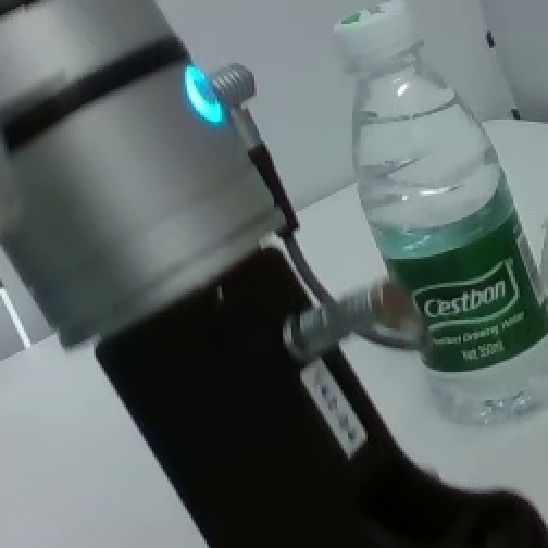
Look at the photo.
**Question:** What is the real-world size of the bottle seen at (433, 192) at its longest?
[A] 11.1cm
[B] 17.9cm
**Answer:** B

